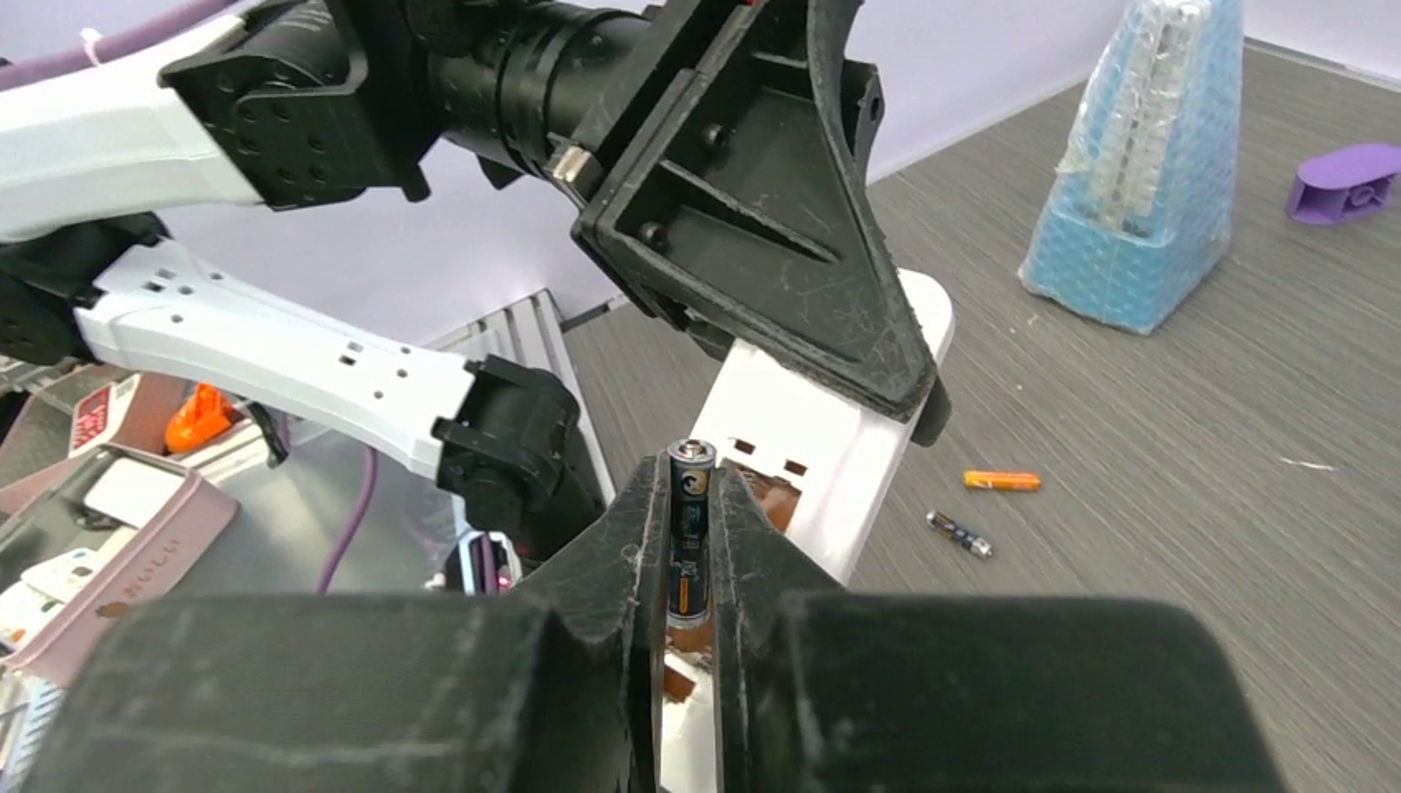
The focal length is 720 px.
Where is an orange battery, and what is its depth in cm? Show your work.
Pixel: (1002, 479)
Edge pixels: (962, 478), (1039, 482)
Size in the image = √((1039 − 962)² + (482 − 478)²) = 77 px
Actual size ≈ 4.5 cm
Depth = focal length × actual size ÷ size in the image = 720 × 4.5 ÷ 77 = 42.1 cm
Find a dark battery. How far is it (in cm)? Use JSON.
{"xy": [688, 529], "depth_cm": 13.4}
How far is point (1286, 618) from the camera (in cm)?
35.2
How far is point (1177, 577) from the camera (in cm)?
38.0
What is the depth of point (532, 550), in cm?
47.7
